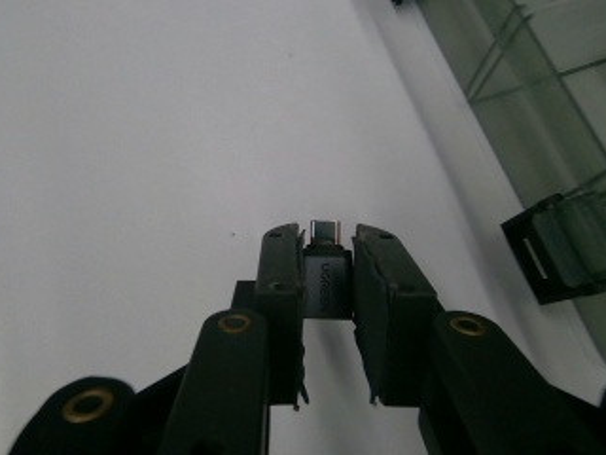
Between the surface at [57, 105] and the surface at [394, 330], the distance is 15.5 centimeters.
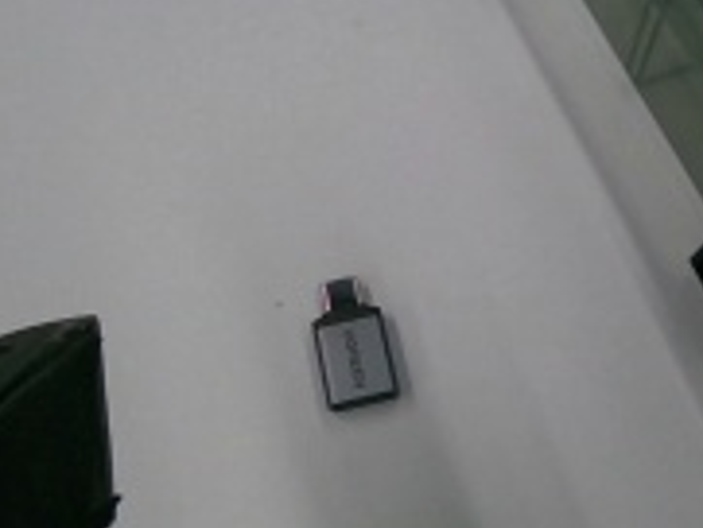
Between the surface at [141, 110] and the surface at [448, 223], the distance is 7.8 centimeters.
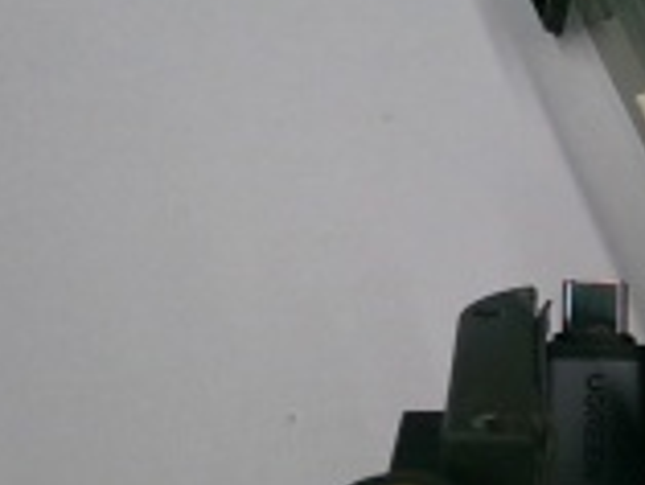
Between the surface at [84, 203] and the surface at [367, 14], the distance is 8.1 centimeters.
